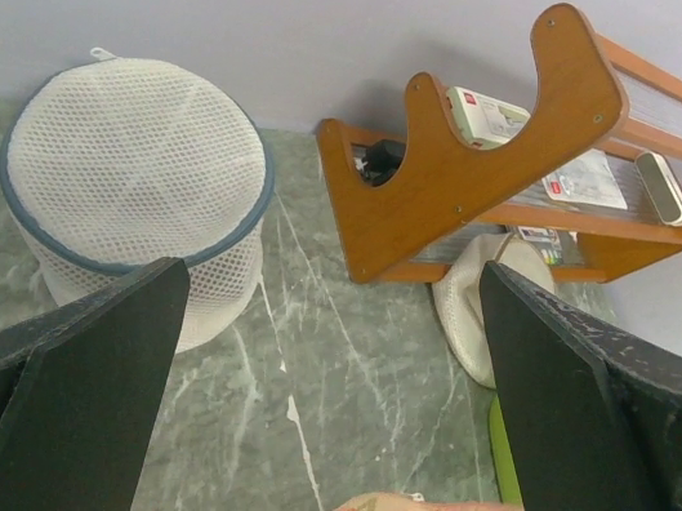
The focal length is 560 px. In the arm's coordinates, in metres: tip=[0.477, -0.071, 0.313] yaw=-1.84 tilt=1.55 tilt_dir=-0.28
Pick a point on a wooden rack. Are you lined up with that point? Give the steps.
Wooden rack: at (615, 107)
Spot straight below the gripper: (78, 473)
Offset right in the image ≈ 0.211 m
Offset up in the image ≈ 0.196 m
Image right, in the arm's axes = (cos(yaw), sin(yaw)) = (cos(-1.84), sin(-1.84)) = (-0.266, -0.964)
Image up, in the arm's axes = (-sin(yaw), cos(yaw)) = (0.964, -0.266)
Move = offset right × image right + offset up × image up = 0.211 × (-0.266, -0.964) + 0.196 × (0.964, -0.266) = (0.133, -0.256) m
Goal = tip + move = (0.477, -0.071) + (0.133, -0.256) = (0.610, -0.327) m
Length of the move = √(0.133² + (-0.256)²) = 0.288 m
Lined up (within 0.02 m)? 0.288 ≥ 0.02, so no
